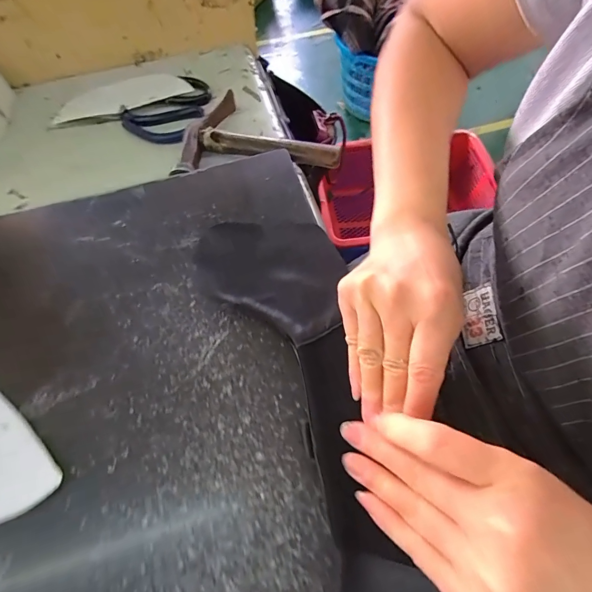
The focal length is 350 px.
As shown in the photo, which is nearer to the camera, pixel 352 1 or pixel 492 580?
pixel 492 580

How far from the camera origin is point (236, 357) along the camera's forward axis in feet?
0.798

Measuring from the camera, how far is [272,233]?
287 mm

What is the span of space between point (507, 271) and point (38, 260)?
1.188 feet

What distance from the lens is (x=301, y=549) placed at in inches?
7.42

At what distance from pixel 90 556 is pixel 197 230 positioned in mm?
229

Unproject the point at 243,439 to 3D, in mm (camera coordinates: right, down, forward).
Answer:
(-33, 90, 217)

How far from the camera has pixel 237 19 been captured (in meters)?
0.483

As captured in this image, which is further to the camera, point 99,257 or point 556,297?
point 99,257

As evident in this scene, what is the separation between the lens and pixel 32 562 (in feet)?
0.628

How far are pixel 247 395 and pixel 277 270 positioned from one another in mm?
95

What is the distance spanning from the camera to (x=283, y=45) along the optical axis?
192.7cm

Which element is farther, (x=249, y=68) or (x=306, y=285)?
(x=249, y=68)

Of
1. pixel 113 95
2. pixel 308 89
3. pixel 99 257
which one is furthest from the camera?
pixel 308 89

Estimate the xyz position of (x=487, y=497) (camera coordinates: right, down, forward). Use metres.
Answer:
(0.080, 0.084, 0.145)

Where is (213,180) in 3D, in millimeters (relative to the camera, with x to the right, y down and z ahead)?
(-78, -109, 328)

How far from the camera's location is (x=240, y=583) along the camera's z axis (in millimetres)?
184

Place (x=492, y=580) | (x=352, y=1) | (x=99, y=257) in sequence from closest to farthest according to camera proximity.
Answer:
(x=492, y=580)
(x=99, y=257)
(x=352, y=1)

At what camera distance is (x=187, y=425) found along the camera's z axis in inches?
8.79

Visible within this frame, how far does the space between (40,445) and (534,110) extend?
0.374 m

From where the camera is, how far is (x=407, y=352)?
0.643 ft

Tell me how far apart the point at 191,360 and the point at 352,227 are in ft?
2.205

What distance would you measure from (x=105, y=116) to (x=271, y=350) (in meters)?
0.375
